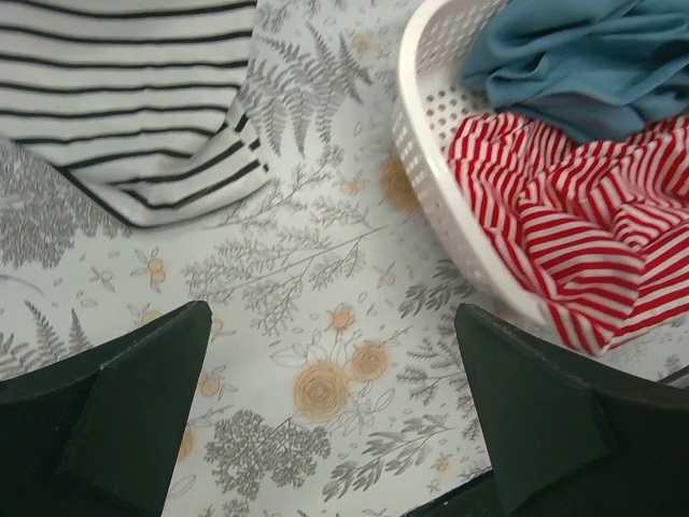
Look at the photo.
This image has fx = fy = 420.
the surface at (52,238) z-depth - 0.278m.
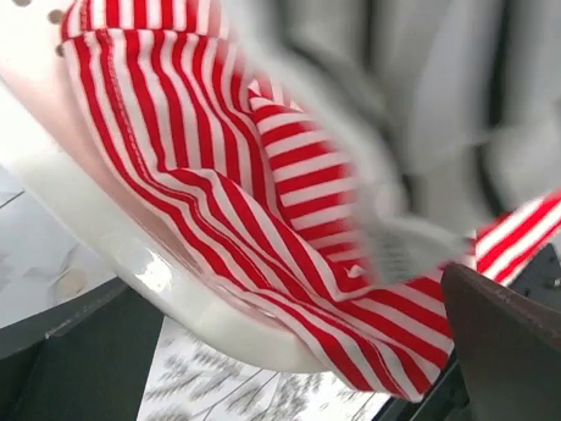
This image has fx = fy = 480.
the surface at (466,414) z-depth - 0.310m.
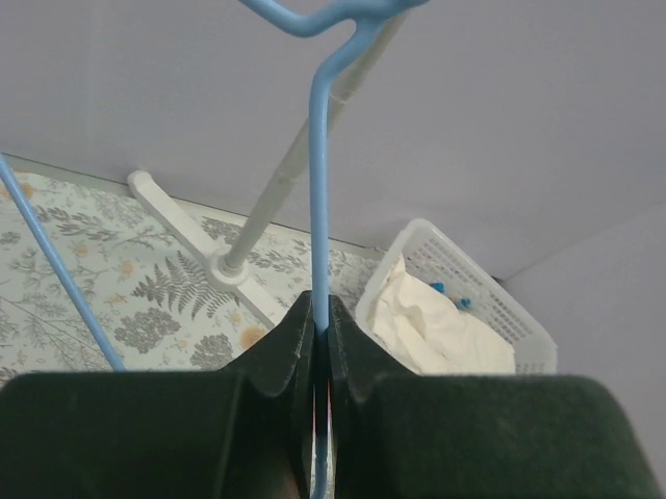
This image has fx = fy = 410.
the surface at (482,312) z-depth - 0.733m.
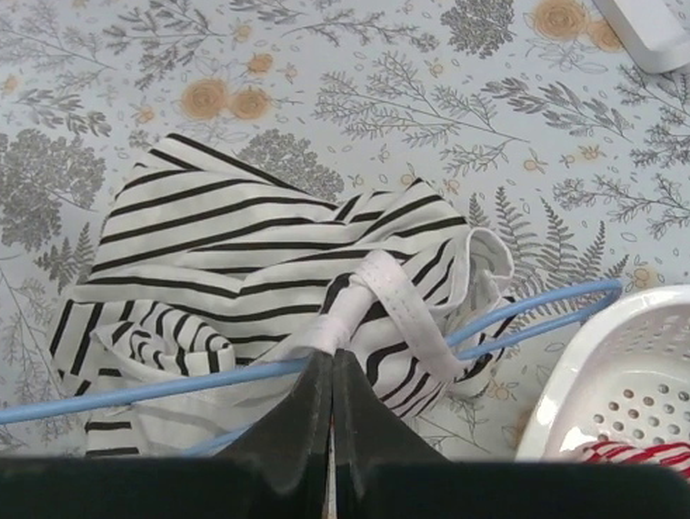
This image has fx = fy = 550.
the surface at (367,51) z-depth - 0.456m.
